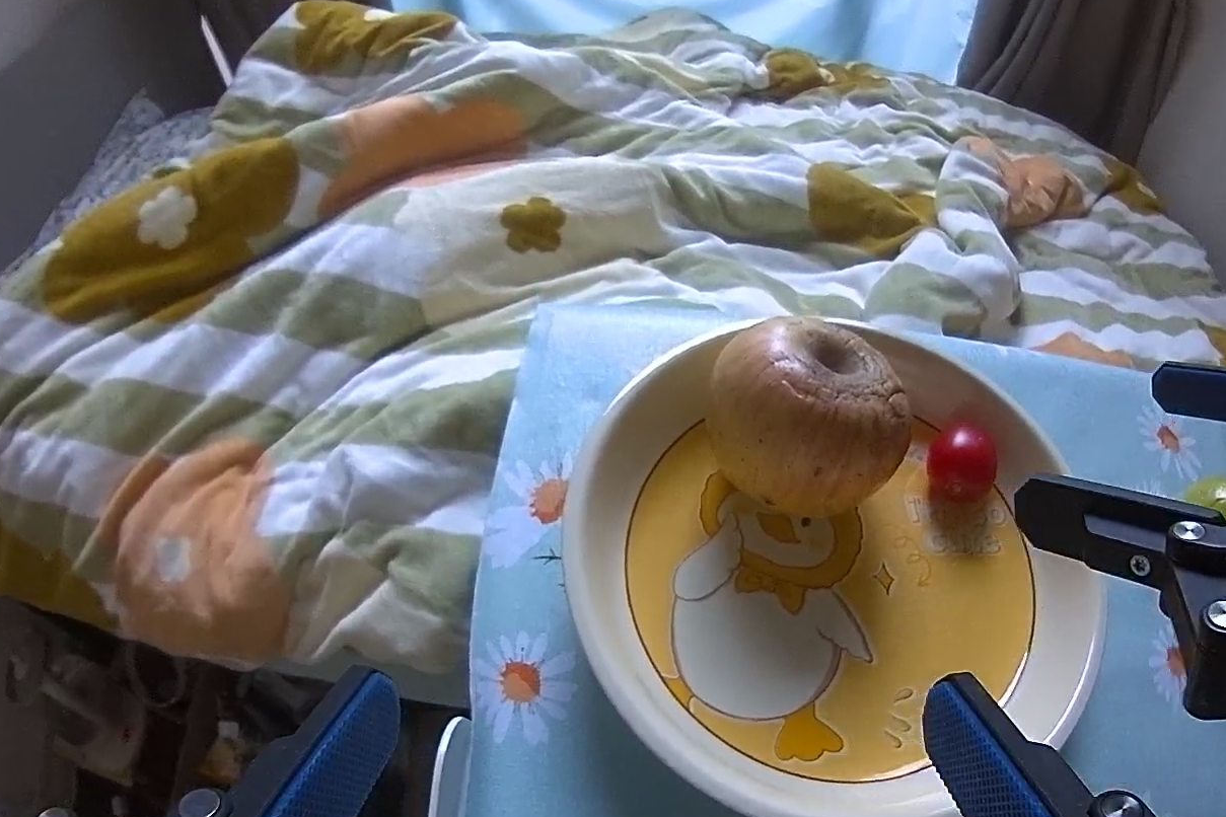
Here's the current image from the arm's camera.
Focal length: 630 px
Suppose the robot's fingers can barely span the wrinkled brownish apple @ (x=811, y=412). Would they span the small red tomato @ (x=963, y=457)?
yes
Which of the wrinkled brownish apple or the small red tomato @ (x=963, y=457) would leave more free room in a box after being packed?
the small red tomato
